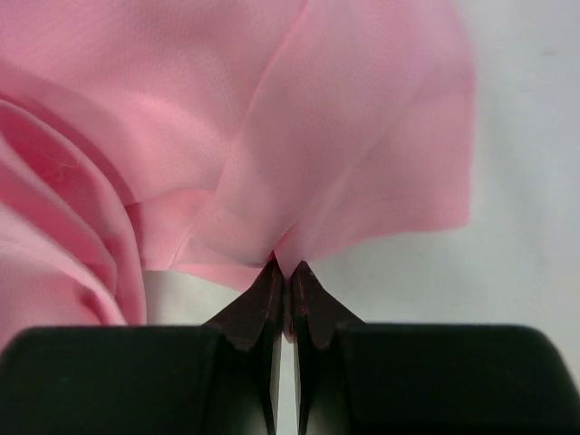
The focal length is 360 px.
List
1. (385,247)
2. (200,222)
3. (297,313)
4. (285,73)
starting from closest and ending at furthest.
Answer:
(297,313), (285,73), (200,222), (385,247)

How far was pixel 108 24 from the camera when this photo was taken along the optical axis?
9.6 centimetres

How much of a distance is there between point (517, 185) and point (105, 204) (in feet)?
0.537

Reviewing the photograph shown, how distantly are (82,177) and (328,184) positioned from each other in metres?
0.087

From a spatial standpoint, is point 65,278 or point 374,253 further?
point 374,253

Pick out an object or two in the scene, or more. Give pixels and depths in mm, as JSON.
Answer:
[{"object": "pink cloth", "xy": [362, 164], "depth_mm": 138}]

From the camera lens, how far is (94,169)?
123mm

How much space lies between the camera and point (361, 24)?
110 mm

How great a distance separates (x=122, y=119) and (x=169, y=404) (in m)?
0.111

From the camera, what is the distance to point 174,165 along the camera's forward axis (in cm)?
12.9

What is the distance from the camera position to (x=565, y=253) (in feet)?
0.550

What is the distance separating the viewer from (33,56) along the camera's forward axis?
0.333 ft

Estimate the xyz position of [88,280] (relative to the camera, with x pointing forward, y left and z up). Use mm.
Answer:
(125, 70, -23)

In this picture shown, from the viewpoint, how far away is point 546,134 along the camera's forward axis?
138 millimetres

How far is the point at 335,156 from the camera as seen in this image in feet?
0.416

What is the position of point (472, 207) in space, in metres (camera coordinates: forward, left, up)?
(0.154, -0.080, 0.004)

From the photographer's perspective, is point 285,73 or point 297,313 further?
point 285,73

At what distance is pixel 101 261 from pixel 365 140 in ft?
0.345
